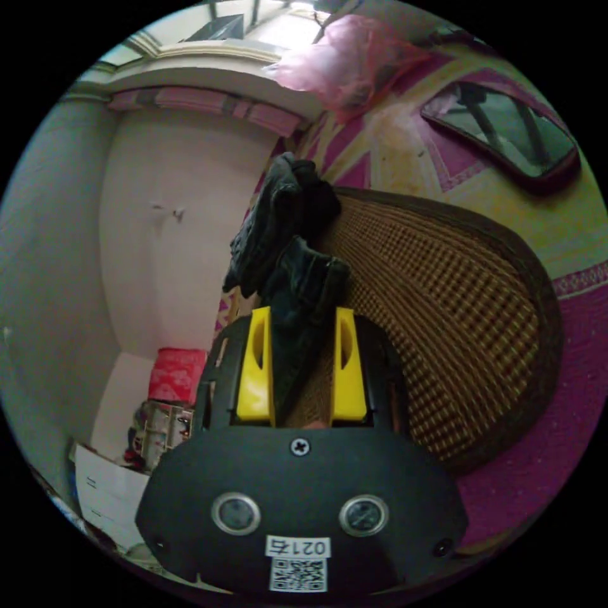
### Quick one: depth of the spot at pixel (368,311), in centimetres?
Estimated at 19.7 cm.

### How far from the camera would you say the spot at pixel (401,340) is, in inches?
I'd say 5.8 in.

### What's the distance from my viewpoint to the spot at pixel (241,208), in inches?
71.5 in or so.

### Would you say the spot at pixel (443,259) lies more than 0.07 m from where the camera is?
yes

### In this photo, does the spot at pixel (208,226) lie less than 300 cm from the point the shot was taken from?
yes

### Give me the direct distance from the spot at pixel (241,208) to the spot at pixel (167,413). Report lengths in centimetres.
Around 349.2 cm.

